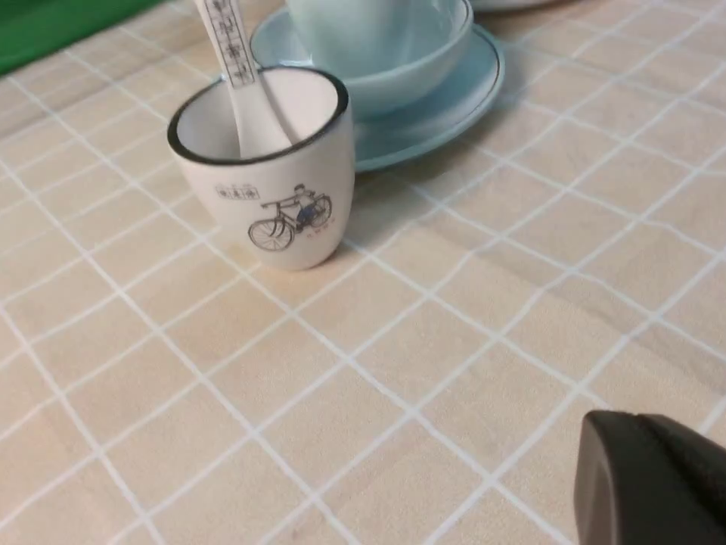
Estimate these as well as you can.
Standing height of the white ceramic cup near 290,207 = 74mm
